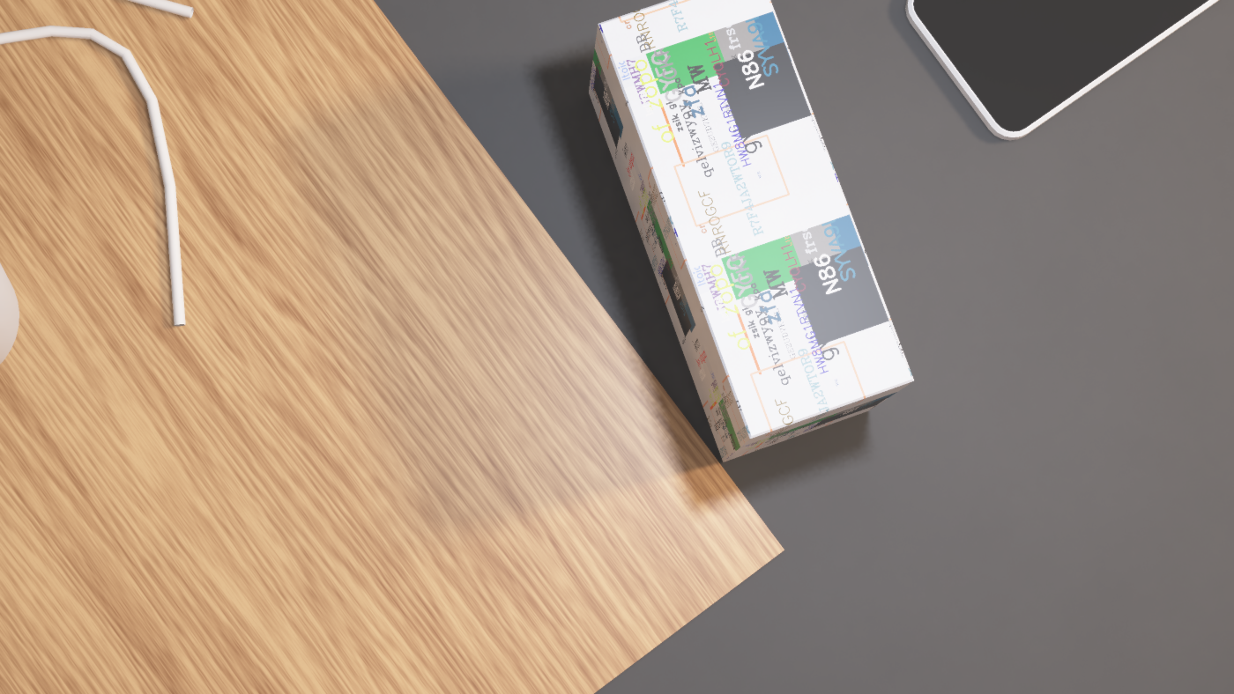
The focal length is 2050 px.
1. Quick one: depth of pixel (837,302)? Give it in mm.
747
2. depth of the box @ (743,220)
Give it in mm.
750
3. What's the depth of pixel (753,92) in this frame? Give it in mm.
757
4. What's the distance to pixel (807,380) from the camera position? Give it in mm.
743
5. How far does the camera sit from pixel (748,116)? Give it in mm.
756
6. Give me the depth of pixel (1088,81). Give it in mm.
857
